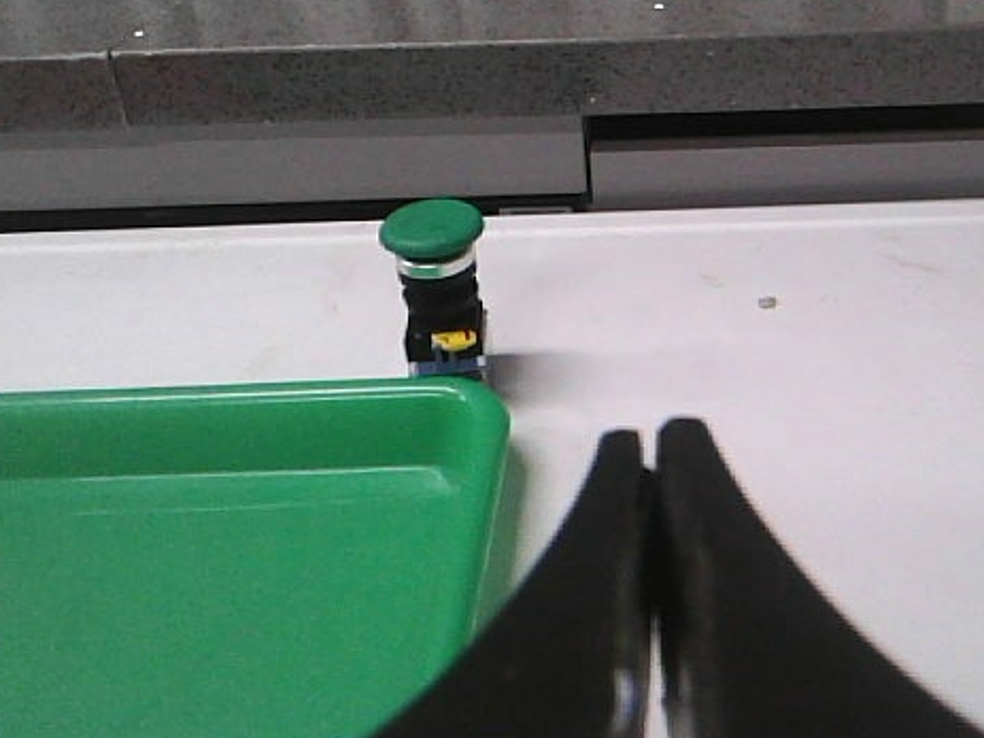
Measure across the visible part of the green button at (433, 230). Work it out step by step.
Real size ≈ 3.7 cm
Endpoints: (381, 230), (481, 230)
Size in pixels = 481 − 381 = 100 px
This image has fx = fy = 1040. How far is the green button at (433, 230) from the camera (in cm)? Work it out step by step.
Depth = focal length × real size ÷ size in pixels = 1040 × 3.7 ÷ 100 = 38.5 cm
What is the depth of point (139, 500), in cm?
37.8
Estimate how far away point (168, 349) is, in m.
0.465
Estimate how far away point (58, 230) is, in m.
0.571
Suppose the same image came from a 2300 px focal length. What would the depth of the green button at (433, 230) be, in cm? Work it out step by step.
Depth = focal length × real size ÷ size in pixels = 2300 × 3.7 ÷ 100 = 85.1 cm
